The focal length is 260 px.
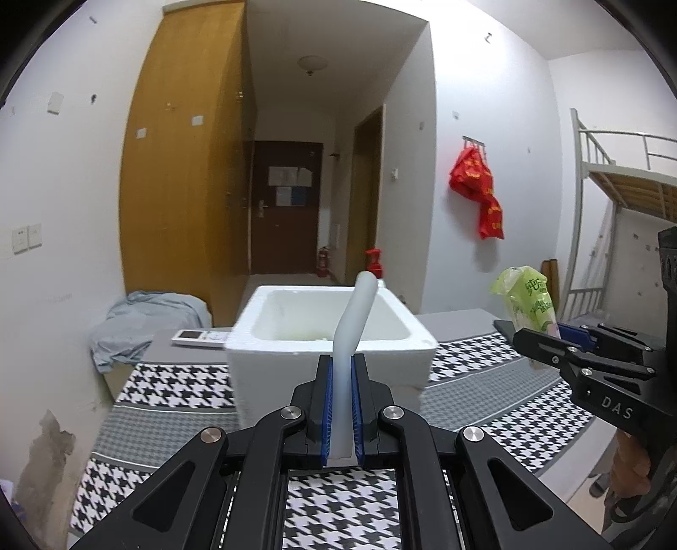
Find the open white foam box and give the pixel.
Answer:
(330, 334)

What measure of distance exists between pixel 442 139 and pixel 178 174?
152.2cm

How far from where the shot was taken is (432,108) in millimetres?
1245

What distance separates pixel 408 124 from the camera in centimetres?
154.6

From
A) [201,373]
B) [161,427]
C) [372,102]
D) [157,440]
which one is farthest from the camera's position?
[372,102]

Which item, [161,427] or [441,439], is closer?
[441,439]

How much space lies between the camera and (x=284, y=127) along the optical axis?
3261mm

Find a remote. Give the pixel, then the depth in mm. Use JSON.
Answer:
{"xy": [199, 337], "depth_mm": 473}

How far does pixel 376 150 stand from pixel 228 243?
62.85 inches

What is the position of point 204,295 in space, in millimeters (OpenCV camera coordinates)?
(-775, 2, 1342)

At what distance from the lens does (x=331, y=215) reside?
3752 mm

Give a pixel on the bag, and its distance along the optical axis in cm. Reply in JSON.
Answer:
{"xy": [528, 300], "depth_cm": 15.2}

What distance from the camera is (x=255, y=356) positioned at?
0.187m

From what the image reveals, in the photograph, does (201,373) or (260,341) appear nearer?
(260,341)

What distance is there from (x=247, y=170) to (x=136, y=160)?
2.071m

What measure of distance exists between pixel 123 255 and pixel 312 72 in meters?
2.506

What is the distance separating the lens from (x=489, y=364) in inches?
18.04

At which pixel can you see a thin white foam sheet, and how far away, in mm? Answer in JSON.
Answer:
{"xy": [353, 339], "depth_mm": 128}

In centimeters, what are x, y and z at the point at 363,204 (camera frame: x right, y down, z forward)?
(26.2, -101.6, 281.2)

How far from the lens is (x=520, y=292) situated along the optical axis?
157mm

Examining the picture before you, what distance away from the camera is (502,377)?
41.2 cm
